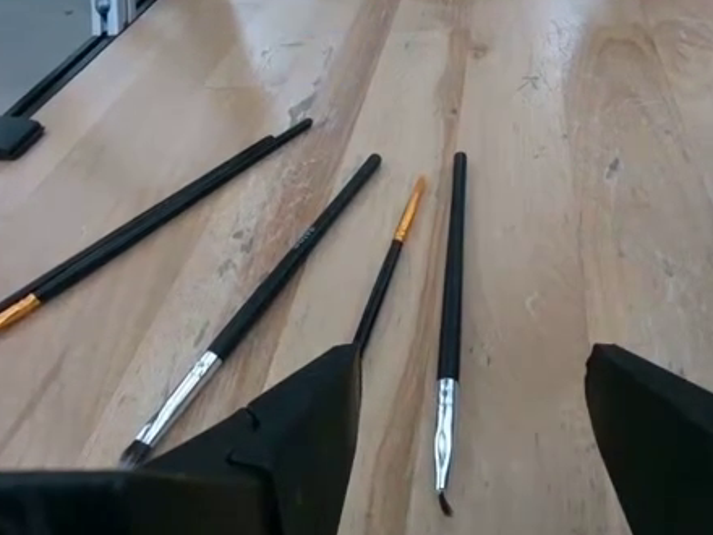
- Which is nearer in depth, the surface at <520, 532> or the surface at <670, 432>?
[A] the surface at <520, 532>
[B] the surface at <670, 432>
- [B]
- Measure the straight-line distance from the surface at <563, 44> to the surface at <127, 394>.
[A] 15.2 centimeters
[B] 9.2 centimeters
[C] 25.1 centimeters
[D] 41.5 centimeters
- [C]
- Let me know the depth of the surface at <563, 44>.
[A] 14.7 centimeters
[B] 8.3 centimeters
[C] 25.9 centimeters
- [C]
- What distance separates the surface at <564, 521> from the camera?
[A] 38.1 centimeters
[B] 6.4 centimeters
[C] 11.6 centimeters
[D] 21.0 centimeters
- [C]
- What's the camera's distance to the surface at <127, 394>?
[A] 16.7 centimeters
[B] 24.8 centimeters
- [A]
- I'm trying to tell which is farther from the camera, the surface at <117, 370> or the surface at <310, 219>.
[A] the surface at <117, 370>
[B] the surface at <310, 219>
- [B]
